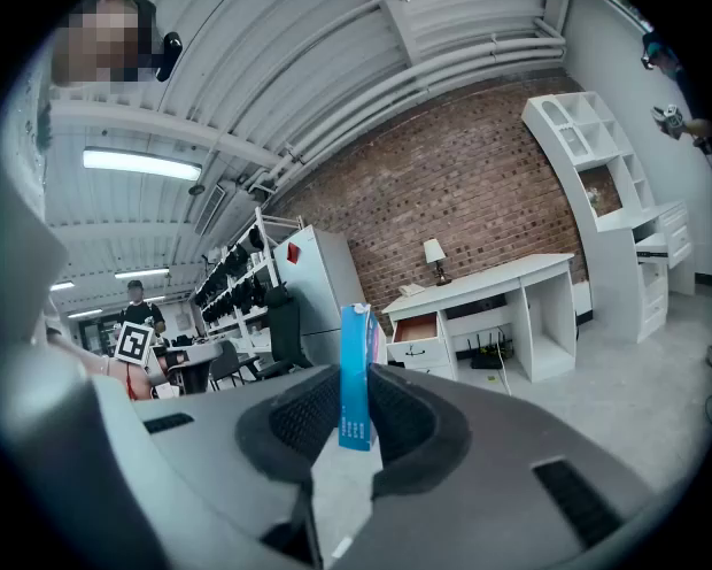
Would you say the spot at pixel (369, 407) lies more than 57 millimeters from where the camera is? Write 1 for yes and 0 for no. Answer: 1
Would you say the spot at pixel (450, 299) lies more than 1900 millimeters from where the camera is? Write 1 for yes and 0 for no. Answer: 0
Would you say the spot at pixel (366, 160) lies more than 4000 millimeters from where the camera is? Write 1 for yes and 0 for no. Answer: 0
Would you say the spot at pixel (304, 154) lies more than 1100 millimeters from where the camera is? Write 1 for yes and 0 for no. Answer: 1
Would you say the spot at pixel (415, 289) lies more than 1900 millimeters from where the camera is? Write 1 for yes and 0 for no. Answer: 0
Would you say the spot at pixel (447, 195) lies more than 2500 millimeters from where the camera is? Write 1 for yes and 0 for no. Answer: 0
